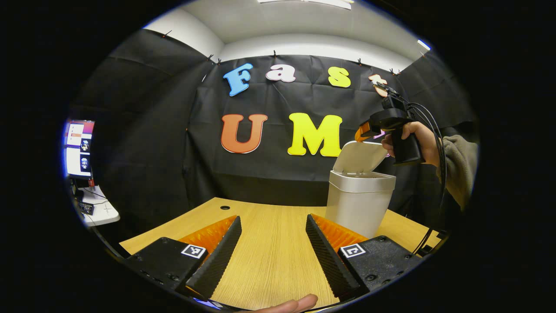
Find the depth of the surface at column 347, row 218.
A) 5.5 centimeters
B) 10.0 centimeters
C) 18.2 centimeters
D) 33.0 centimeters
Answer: D) 33.0 centimeters
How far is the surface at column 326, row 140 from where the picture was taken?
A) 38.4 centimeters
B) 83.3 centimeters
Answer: B) 83.3 centimeters
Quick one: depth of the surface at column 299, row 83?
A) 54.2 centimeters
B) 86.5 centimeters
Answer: B) 86.5 centimeters
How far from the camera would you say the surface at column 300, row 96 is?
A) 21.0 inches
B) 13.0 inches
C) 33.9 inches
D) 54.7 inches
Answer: C) 33.9 inches
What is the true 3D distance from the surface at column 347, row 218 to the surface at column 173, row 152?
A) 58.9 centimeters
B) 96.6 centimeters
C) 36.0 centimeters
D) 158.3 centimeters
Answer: B) 96.6 centimeters
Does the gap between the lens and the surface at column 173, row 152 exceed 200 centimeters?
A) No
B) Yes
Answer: A) No
